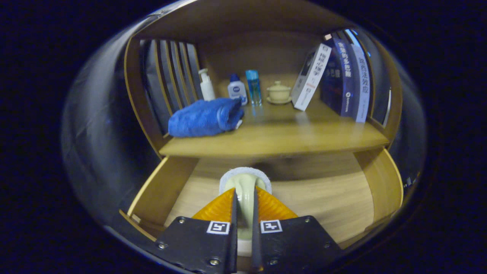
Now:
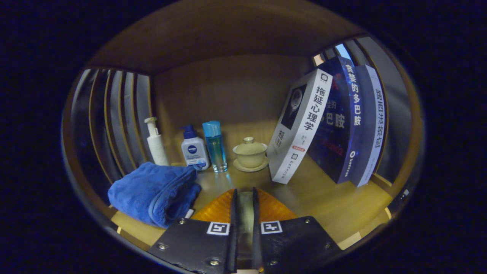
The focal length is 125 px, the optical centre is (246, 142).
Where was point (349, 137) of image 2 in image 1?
[343, 82]
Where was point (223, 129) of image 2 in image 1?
[259, 77]
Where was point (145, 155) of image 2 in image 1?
[197, 96]
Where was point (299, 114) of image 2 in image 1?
[310, 67]
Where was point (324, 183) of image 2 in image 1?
[330, 114]
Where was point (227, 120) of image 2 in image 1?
[261, 72]
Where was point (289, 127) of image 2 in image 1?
[305, 75]
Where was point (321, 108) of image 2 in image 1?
[323, 64]
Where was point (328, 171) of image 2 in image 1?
[334, 109]
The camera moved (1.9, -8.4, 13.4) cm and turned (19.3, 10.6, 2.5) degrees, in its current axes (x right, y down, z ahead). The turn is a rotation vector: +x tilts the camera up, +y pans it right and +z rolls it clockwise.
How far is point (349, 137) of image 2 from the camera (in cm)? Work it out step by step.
In image 1: (343, 82)
Lens distortion: too large to triangulate
Depth by eye ≈ 14.6 cm
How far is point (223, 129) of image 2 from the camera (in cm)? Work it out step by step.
In image 1: (259, 77)
Lens distortion: too large to triangulate
Depth by eye ≈ 34.4 cm
